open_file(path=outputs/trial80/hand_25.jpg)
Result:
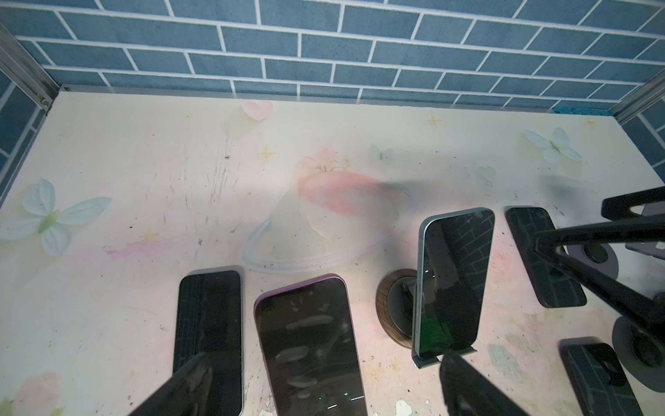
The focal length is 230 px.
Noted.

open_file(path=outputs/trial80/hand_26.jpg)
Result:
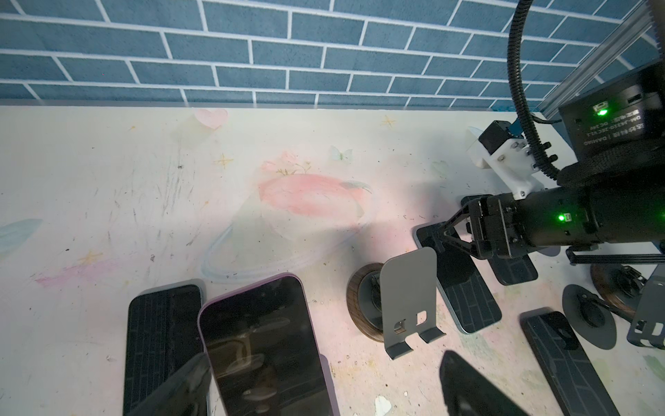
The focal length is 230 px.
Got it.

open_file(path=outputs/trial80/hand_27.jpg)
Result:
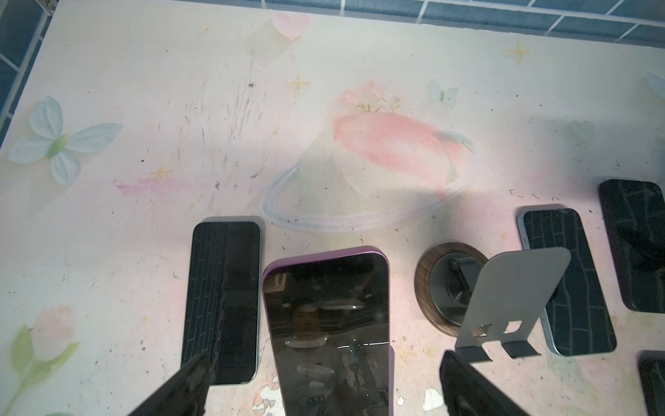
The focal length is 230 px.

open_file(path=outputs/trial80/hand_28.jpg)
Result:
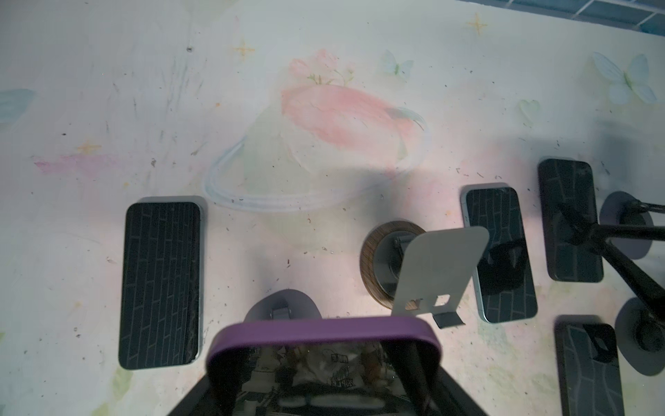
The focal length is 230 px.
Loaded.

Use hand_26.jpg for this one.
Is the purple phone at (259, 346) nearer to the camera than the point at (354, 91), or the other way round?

the purple phone at (259, 346)

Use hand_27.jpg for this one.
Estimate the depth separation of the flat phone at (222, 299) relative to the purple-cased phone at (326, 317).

approximately 104 millimeters

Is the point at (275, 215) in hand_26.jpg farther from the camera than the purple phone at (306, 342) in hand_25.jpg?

yes

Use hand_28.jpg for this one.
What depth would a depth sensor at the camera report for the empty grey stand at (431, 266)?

approximately 186 millimeters

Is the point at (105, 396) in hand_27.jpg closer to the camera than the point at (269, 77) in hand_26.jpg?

yes

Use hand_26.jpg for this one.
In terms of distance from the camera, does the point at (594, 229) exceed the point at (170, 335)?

no

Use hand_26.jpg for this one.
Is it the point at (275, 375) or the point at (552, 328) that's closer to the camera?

the point at (275, 375)

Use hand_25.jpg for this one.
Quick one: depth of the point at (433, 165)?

approximately 414 millimeters

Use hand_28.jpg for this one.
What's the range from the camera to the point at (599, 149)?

approximately 329 millimeters

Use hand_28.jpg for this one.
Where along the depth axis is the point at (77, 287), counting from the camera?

approximately 226 millimeters

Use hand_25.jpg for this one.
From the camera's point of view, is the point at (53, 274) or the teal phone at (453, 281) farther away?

the point at (53, 274)

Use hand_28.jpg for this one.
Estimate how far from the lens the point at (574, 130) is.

approximately 328 millimeters

